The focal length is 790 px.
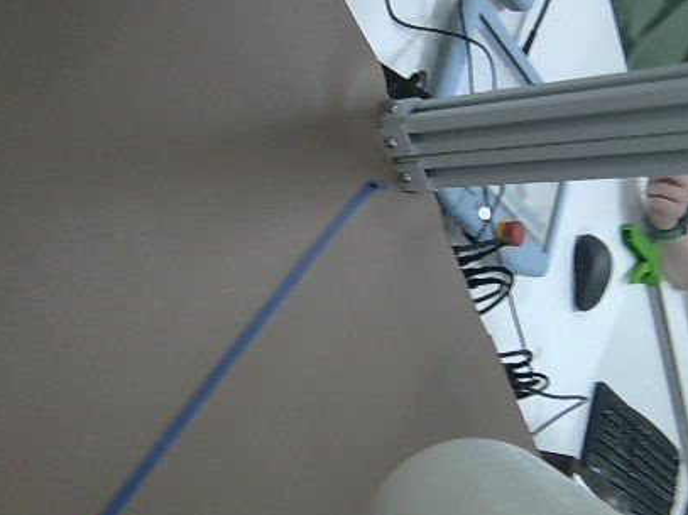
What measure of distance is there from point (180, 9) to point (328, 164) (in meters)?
0.150

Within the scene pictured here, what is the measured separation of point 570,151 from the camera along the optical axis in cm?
50.8

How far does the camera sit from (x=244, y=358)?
0.482 meters

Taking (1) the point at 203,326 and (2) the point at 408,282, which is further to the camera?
(2) the point at 408,282

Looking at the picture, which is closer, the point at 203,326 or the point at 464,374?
the point at 203,326

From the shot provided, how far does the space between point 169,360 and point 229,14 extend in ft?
0.680

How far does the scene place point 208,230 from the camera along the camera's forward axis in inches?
18.08

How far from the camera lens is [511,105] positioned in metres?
0.509

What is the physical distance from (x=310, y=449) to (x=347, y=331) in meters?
0.087

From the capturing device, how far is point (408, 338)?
0.620m

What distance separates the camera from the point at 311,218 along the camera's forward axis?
0.529 meters

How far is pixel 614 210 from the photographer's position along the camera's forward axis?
4.016 ft

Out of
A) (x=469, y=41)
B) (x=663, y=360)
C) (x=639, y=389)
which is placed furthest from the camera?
(x=663, y=360)

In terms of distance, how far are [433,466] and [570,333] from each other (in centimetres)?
94.5

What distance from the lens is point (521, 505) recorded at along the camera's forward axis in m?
0.188

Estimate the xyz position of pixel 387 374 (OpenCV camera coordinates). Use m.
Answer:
(0.033, 0.089, 0.600)

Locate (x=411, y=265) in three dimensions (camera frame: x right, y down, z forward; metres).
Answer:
(0.053, 0.007, 0.620)

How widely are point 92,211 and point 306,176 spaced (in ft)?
0.543

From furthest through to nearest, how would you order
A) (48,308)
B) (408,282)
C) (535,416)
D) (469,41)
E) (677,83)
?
(535,416) > (469,41) > (408,282) > (677,83) > (48,308)

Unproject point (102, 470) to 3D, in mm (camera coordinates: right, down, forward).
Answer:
(-126, 111, 404)

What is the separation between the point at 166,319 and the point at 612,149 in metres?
0.289

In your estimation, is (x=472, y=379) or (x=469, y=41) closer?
(x=472, y=379)

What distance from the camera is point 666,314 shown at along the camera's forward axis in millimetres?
1428
